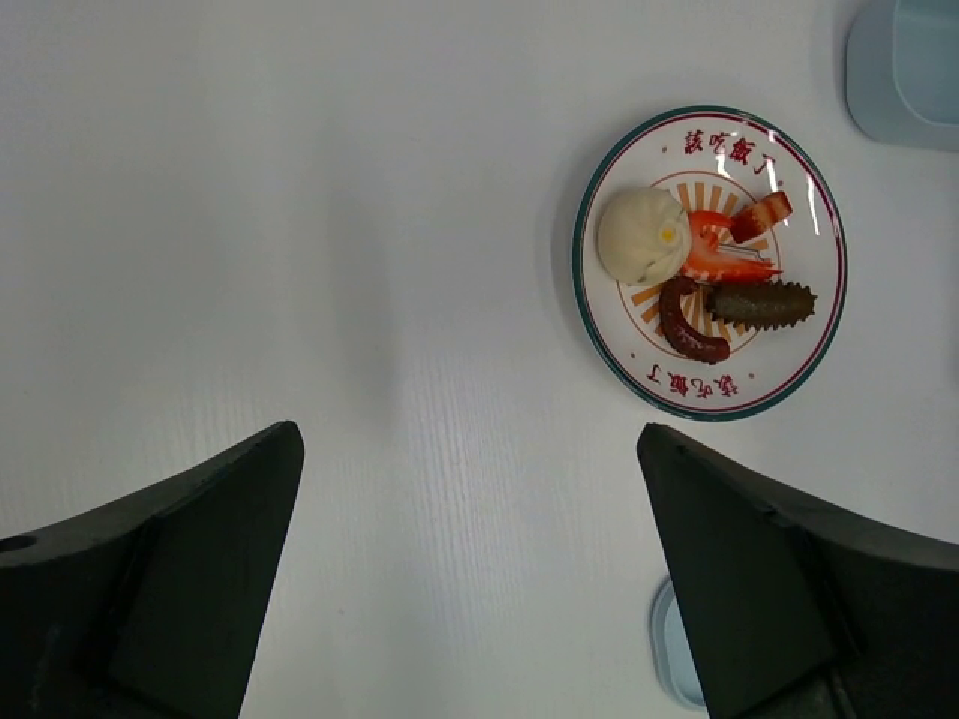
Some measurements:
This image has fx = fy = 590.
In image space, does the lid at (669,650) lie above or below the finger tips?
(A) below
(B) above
(A)
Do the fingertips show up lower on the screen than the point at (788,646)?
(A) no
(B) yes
(A)
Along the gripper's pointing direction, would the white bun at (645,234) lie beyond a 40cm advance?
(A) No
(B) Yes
(A)
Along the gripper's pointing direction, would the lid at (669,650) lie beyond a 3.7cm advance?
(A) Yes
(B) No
(B)
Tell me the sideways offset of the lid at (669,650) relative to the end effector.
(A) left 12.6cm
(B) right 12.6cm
(B)
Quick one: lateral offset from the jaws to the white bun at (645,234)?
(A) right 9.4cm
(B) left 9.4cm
(A)
